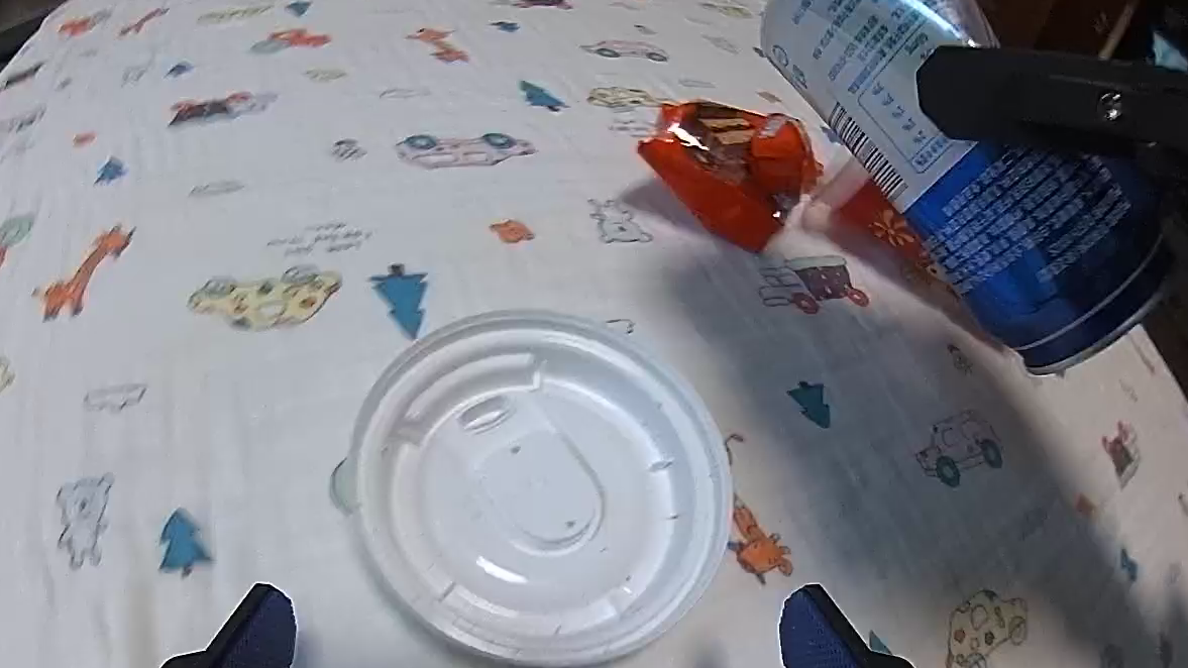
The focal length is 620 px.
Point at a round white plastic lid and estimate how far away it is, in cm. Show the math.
Pixel: (540, 488)
Edge pixels: (383, 374), (689, 609)
Size in pixels = √((689 − 383)² + (609 − 374)²) = 386 px
Physical size ≈ 10.1 cm
Depth = focal length × physical size / size in pixels = 620 × 10.1 / 386 = 16.2 cm
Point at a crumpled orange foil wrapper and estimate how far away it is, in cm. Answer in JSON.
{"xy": [730, 168], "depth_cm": 21.6}
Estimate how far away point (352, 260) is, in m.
0.202
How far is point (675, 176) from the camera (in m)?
0.222
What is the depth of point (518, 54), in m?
0.303
